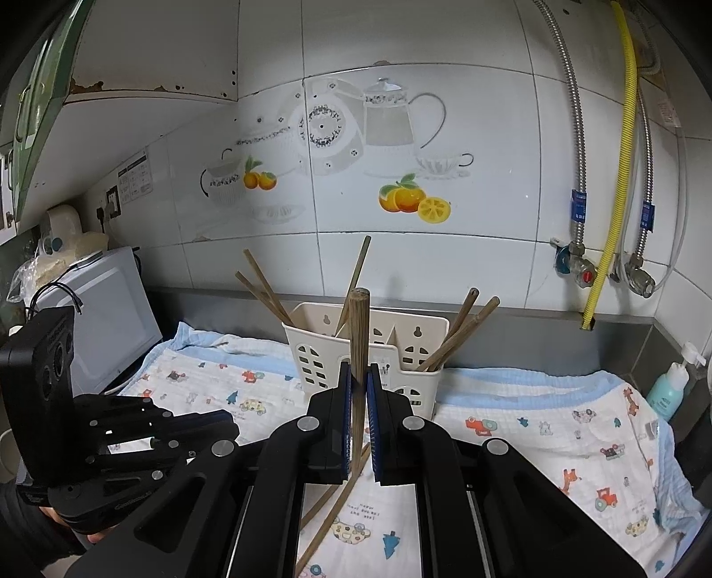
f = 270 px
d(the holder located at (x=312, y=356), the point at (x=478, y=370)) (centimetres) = 27.0
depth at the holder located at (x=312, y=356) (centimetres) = 33.3
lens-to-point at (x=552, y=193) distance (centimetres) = 28.7
